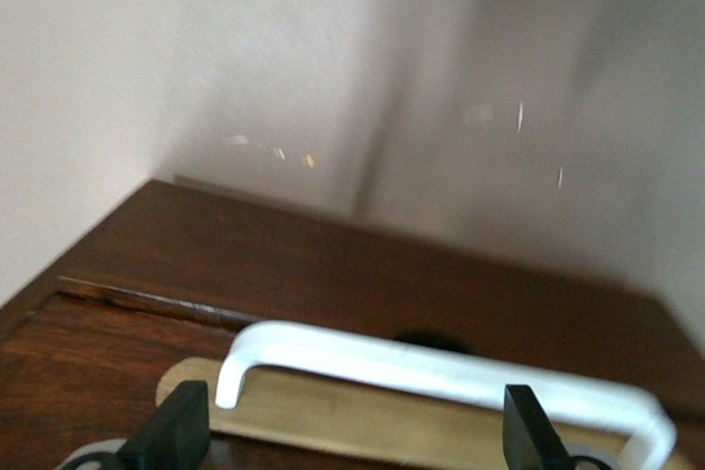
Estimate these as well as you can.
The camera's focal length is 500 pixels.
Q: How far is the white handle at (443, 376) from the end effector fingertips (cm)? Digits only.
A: 2.9
